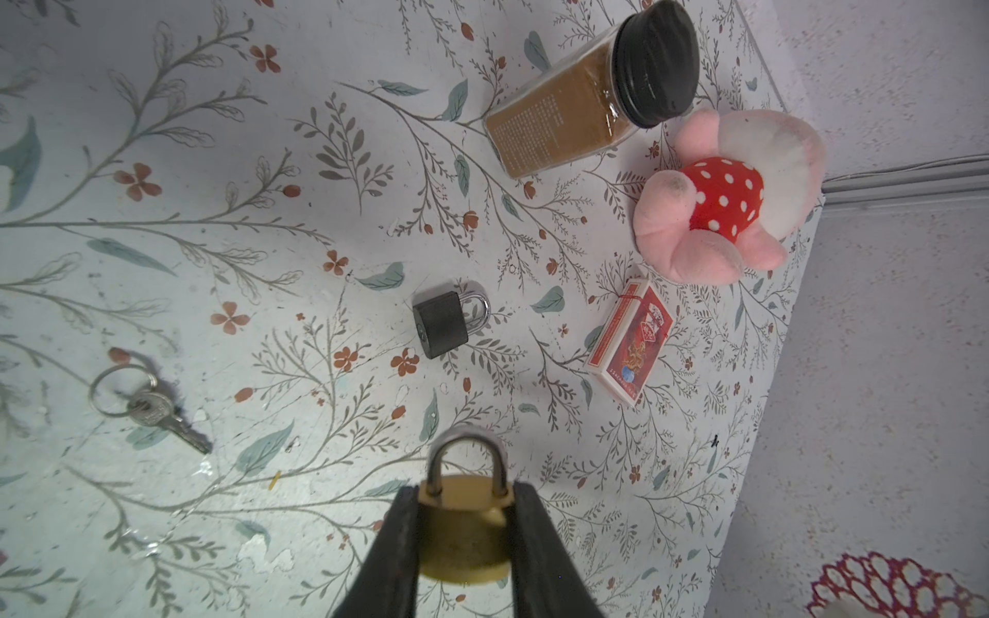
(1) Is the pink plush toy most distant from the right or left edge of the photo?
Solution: Left.
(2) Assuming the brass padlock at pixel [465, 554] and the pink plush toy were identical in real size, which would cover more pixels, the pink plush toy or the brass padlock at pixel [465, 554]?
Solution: The brass padlock.
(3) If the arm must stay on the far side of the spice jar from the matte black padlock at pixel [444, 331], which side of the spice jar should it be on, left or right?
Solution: Right.
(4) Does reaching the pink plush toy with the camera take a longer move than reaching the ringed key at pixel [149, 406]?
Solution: Yes.
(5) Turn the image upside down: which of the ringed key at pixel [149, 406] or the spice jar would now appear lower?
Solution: The spice jar.
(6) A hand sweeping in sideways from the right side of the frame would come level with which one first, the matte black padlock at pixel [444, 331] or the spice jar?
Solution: The spice jar.
